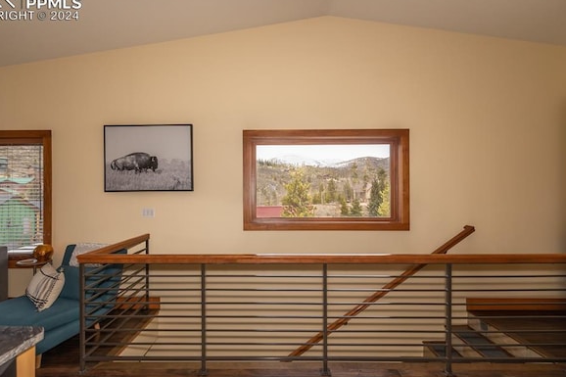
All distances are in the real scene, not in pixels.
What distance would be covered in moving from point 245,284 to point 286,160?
4.74 ft

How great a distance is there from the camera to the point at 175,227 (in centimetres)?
385

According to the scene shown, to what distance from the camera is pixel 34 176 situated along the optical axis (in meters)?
3.97

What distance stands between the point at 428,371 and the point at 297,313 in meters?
1.71

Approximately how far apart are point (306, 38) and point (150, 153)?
2083 millimetres

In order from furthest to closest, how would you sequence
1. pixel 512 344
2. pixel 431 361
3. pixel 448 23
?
pixel 448 23, pixel 512 344, pixel 431 361

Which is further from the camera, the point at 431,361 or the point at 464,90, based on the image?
the point at 464,90

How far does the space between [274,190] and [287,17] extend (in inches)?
71.6

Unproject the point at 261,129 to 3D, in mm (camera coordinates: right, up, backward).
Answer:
(-228, 629, -3838)

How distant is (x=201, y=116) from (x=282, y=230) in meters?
1.52

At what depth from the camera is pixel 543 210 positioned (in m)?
3.90

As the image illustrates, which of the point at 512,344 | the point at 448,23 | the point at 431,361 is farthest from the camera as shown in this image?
the point at 448,23

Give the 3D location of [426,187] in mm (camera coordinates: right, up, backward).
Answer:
(1537, 9, -3888)

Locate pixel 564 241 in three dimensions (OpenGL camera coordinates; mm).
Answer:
(3009, -567, -3908)

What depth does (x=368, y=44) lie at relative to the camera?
3.88 metres

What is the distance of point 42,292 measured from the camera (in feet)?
9.23

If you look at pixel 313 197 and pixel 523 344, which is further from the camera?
pixel 313 197

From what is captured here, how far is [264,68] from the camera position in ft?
12.7

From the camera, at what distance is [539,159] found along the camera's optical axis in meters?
3.89

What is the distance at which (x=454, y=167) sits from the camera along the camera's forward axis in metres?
3.88

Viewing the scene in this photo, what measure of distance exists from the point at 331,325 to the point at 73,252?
106 inches

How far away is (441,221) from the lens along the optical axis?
3.90m
